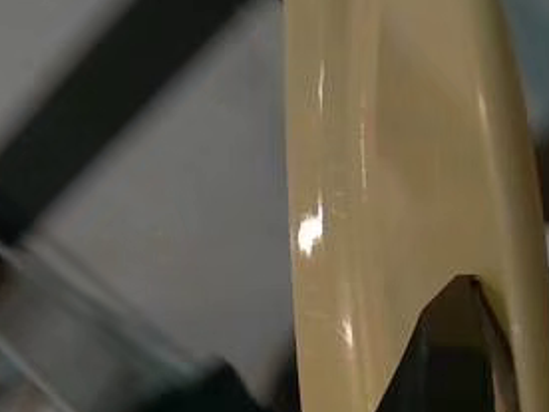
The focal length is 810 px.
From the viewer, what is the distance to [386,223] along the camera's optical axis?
0.170 meters

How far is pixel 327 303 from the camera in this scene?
21.5 centimetres

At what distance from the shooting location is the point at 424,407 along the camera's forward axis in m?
0.074

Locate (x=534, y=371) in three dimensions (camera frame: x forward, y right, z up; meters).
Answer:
(0.070, 0.023, -0.015)

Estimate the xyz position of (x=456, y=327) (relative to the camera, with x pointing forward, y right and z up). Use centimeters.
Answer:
(8.4, 1.9, -1.3)

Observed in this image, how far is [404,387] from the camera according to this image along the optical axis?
7.9 centimetres

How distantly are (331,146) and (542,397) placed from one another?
138 millimetres

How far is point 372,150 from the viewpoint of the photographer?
0.175m

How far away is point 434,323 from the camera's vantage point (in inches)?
3.35

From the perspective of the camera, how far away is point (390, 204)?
167 millimetres

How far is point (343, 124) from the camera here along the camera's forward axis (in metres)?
0.193

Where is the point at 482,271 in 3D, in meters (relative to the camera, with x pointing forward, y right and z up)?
(0.093, 0.025, -0.008)

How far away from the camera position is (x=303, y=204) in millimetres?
227
